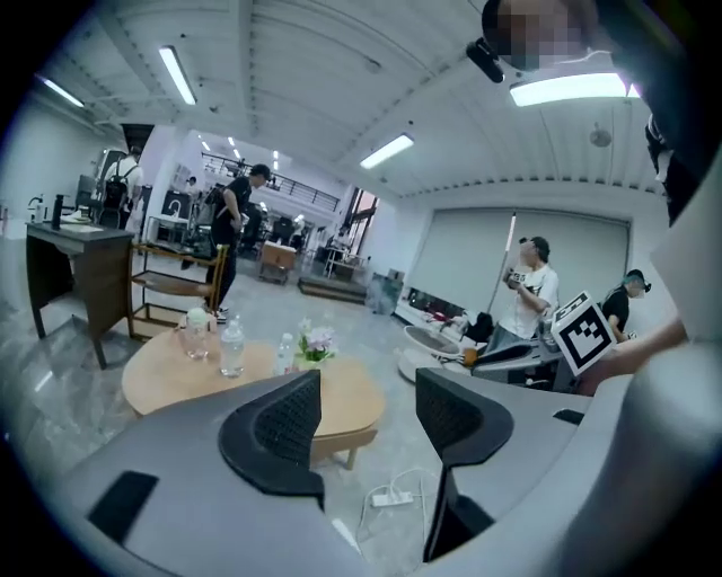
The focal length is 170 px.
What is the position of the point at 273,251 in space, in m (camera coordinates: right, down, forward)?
(-1.735, -0.673, 2.973)

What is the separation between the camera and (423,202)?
3.479 m

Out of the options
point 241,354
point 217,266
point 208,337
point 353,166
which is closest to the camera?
point 241,354

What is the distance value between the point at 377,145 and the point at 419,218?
5.849ft

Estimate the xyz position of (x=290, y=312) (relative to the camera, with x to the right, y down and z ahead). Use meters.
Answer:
(-1.026, 0.348, 2.220)

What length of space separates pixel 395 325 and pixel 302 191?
193.60 inches

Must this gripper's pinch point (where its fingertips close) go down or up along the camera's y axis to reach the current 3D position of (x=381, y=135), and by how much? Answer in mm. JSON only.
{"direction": "up", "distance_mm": 2318}

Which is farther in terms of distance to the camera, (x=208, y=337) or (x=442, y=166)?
(x=442, y=166)

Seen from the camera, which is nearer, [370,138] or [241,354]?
[241,354]

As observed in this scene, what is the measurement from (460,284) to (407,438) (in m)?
2.588

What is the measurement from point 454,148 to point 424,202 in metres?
1.630

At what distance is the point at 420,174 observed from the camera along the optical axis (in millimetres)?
2780

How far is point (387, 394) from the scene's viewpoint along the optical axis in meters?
1.257

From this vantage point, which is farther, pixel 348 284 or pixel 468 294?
pixel 348 284

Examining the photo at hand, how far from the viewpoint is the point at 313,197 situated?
504.3 cm

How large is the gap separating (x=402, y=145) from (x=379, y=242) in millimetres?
2907

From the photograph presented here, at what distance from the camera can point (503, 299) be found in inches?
85.26

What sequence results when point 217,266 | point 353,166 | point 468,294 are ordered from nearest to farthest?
point 217,266
point 468,294
point 353,166

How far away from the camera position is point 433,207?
3.327 meters

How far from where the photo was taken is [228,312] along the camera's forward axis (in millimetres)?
1598

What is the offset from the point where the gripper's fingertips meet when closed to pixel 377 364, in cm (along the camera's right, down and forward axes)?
(11.4, 74.3, 156.1)

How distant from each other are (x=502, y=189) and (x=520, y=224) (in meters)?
0.617

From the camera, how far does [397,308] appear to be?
3.686m

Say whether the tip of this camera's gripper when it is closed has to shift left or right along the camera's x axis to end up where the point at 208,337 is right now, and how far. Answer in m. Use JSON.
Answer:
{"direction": "left", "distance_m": 0.699}

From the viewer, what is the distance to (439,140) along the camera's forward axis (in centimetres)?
178.7

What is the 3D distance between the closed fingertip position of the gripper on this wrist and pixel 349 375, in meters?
0.710

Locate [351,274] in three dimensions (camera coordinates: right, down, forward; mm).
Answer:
(-412, -382, 4977)
